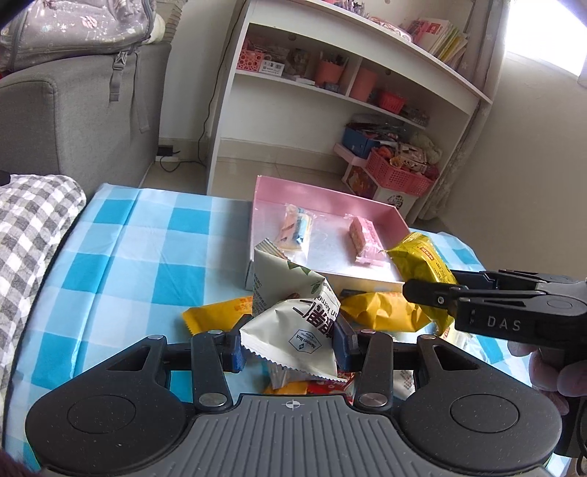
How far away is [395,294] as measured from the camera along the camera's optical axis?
0.945 ft

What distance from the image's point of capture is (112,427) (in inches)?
1.61

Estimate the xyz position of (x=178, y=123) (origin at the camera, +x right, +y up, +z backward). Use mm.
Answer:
(-495, 560, -1003)

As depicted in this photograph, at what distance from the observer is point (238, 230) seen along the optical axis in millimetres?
368

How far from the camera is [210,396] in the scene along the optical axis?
60mm

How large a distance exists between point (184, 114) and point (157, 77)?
0.293m

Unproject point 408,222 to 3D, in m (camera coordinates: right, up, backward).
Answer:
(0.574, 0.159, -1.286)

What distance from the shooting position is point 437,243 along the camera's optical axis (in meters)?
0.531

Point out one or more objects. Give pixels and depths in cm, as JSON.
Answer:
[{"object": "white packet", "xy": [294, 338], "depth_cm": 12.3}]

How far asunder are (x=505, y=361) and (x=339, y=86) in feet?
3.678

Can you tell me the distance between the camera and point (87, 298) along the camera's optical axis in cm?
21.8

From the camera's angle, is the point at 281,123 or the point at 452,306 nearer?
the point at 452,306

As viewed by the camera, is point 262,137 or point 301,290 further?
point 262,137

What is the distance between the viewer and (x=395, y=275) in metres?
0.394

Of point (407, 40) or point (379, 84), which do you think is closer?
point (407, 40)

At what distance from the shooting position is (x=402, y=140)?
3.735 feet

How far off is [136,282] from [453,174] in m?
1.266

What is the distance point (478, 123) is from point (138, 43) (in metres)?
1.236
